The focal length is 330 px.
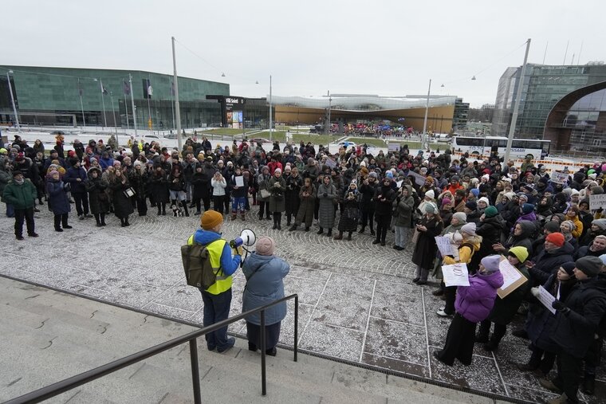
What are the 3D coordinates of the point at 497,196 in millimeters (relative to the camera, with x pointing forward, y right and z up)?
(8250, 4889, 140)

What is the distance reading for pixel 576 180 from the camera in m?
11.2

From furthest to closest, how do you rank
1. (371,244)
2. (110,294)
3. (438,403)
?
1. (371,244)
2. (110,294)
3. (438,403)

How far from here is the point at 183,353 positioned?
398 cm

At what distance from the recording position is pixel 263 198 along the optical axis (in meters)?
10.1

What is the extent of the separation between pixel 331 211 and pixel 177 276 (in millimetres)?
4383

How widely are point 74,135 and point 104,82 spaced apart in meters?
24.5

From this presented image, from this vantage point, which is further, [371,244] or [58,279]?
[371,244]

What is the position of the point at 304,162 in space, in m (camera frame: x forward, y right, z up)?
(14.62, 0.09, 1.74)

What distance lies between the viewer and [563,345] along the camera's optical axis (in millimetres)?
3688

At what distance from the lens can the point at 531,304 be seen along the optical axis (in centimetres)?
434

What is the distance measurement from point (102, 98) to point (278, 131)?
33.3 meters

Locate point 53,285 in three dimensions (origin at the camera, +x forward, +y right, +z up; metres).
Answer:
(5.94, -4.50, -1.51)

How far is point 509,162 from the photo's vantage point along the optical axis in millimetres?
14164

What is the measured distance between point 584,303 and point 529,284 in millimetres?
889

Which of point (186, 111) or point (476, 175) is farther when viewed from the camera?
point (186, 111)

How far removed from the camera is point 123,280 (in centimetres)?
625

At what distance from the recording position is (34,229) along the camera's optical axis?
28.8 feet

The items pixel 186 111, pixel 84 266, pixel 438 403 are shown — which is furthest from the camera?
pixel 186 111

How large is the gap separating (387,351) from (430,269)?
2907 millimetres

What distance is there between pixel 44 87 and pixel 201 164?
241 feet

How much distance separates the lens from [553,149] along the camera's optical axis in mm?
49562

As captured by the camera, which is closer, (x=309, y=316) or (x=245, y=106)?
(x=309, y=316)
